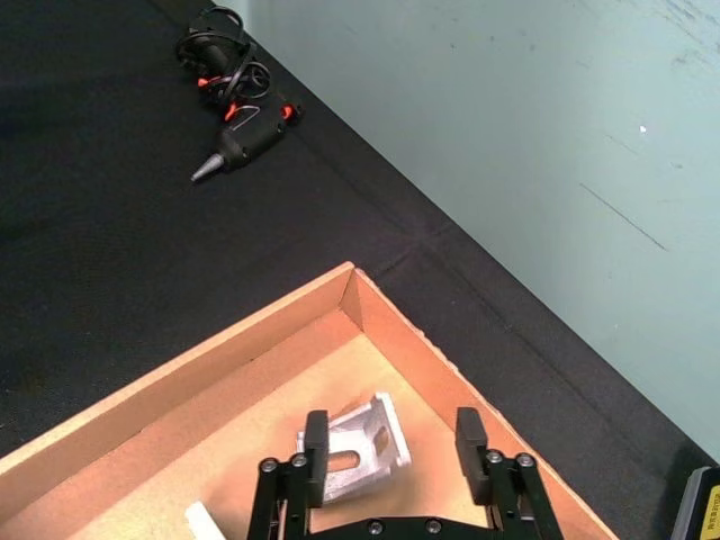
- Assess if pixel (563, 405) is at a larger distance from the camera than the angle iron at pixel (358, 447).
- yep
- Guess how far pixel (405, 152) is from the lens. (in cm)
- Depth: 72.8 centimetres.
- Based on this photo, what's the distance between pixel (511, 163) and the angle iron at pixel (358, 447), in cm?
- Approximately 48.3 centimetres.
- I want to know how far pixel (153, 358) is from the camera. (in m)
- The depth is 0.232 metres.
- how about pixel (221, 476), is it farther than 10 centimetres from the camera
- yep
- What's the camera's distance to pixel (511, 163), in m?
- Roughly 0.595 metres.
